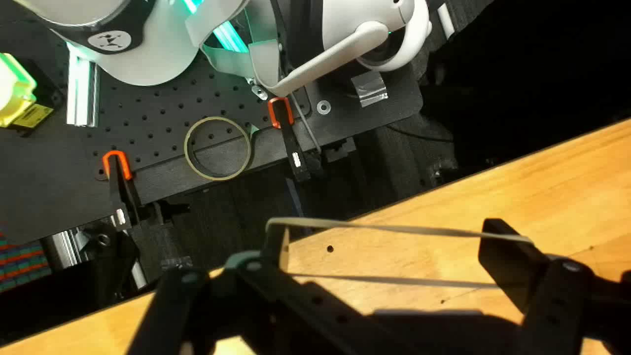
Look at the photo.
Input: i need the depth for the black bench @ (162, 116)
Answer in inches. Format: JSON
Output: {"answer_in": 19.9}
Input: The point at (357, 272) further away than the white headset @ (345, 56)? Format: JSON
Output: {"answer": true}
Input: Please report the distance between the lens and the tape roll @ (216, 176). Answer in inches. Format: JSON
Output: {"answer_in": 20.0}
Input: How far is the point at (564, 248) from me, looking through this camera? Answer in inches. Format: JSON
Output: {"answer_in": 19.7}
